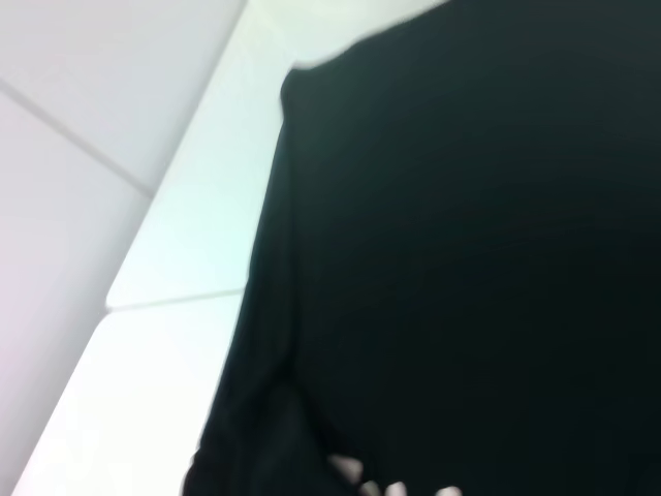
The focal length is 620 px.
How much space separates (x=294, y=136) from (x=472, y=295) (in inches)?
12.99

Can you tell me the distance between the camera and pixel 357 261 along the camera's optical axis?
49.7 centimetres

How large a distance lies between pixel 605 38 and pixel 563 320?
8.69 inches

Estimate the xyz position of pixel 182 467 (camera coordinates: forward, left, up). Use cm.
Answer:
(50.9, 12.4, -17.6)

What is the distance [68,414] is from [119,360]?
0.284 ft

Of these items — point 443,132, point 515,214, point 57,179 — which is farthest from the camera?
point 57,179

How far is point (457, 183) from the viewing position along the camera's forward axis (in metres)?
0.468

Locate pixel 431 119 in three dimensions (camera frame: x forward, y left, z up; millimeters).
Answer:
(531, -81, 111)

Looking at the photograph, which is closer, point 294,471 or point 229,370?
point 294,471

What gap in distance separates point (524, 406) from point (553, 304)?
62mm

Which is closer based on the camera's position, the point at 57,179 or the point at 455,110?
the point at 455,110

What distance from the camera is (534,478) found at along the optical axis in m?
0.315

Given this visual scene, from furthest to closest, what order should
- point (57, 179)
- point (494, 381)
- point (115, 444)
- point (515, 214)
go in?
1. point (57, 179)
2. point (115, 444)
3. point (515, 214)
4. point (494, 381)

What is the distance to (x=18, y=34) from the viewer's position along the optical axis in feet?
2.512

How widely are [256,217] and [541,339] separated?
1.178ft

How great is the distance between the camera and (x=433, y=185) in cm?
48.6

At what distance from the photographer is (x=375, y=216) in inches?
20.17

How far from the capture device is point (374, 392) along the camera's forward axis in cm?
41.5

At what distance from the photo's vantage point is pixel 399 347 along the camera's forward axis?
0.421 m

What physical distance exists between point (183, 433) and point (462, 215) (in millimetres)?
296

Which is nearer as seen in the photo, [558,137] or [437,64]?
[558,137]

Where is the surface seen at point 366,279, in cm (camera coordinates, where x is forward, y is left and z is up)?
(47.9, -2.3, -2.3)

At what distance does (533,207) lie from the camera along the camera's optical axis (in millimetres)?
409
